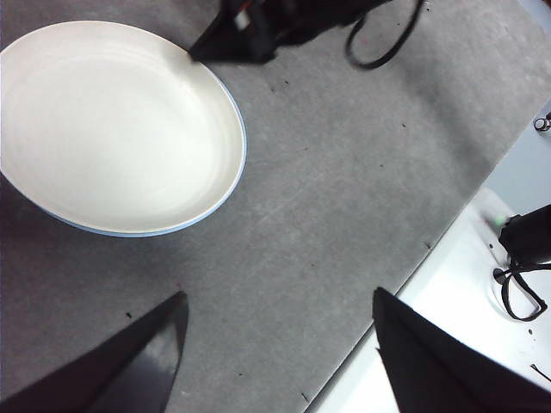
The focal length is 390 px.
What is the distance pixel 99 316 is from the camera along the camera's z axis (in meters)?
0.293

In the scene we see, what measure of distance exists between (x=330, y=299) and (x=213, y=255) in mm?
120

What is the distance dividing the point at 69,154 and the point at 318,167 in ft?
0.785

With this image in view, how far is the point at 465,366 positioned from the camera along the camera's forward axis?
0.077 m

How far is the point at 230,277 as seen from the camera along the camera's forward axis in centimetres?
34.4

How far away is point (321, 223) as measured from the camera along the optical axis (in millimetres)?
402

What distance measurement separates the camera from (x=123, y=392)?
82 millimetres

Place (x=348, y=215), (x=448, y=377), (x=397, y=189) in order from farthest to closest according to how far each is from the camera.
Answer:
(x=397, y=189), (x=348, y=215), (x=448, y=377)

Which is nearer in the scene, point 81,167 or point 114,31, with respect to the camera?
point 81,167

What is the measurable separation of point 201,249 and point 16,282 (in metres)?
0.135

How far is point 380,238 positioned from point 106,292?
10.77 inches

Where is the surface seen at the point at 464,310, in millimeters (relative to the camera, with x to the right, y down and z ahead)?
(201, 114, 432)

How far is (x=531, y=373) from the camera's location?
436 mm

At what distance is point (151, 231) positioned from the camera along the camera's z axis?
0.902ft

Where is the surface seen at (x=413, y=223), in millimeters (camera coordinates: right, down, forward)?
(152, 19, 451)

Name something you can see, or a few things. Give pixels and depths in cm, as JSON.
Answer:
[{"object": "white plate", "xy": [111, 120], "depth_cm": 32.5}, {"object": "desk", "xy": [344, 172], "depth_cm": 43.9}]

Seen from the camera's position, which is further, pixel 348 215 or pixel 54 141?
pixel 348 215

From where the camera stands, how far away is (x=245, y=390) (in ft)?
1.032
